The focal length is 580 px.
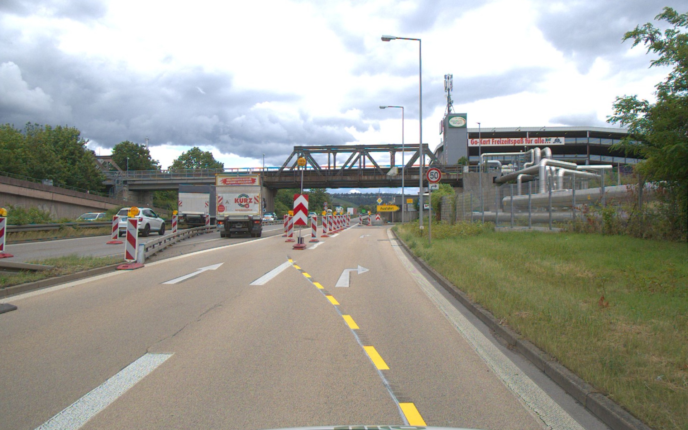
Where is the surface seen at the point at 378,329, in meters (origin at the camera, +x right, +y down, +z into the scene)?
(0.38, 1.50, 7.71)

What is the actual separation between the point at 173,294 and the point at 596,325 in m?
7.42

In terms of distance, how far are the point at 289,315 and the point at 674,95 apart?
45.3 ft

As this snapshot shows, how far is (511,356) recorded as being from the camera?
6.28 metres

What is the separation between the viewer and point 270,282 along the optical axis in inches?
496

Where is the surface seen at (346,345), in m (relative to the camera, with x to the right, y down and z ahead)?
(-0.04, 1.50, 6.79)

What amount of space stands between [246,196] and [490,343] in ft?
87.7

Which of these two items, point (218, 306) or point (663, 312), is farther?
point (218, 306)

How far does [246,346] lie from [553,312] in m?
3.78

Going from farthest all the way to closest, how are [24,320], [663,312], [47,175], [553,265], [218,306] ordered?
1. [47,175]
2. [553,265]
3. [218,306]
4. [24,320]
5. [663,312]

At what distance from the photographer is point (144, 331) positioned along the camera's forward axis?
7.37m

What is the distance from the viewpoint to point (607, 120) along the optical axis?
17438 mm

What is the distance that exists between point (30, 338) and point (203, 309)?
8.77 ft

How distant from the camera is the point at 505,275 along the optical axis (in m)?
11.8

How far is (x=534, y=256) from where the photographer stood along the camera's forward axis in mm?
16527

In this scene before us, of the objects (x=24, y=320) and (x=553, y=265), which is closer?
(x=24, y=320)

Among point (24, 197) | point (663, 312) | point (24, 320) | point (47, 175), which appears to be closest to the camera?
point (663, 312)

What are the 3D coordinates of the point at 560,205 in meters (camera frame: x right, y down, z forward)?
(9.29, -0.24, 25.43)

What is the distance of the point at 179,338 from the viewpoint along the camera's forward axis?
23.1ft

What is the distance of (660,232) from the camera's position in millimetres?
17991

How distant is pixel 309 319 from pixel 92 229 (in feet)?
102

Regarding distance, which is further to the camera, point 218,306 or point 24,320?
point 218,306

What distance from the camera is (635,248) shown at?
50.7ft
